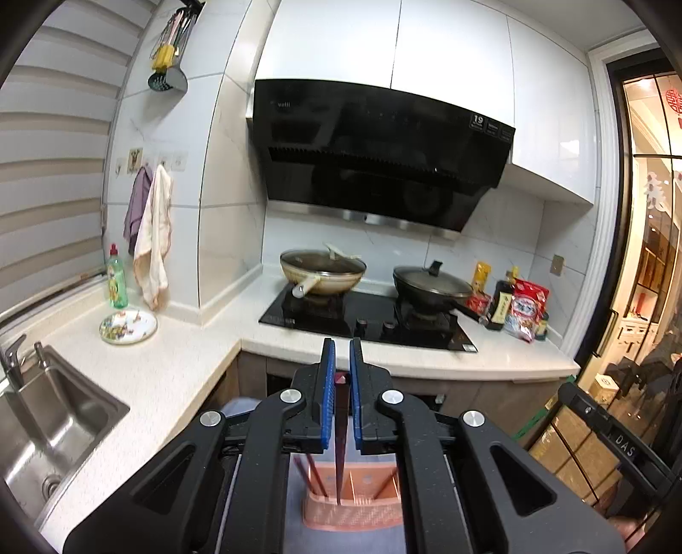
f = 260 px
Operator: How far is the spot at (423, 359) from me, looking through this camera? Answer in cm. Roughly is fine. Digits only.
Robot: 74
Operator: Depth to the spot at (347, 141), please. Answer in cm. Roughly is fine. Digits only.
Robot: 77
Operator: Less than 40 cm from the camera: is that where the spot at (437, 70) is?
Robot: No
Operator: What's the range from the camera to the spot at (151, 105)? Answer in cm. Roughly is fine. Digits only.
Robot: 52
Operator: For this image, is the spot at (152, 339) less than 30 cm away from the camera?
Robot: No
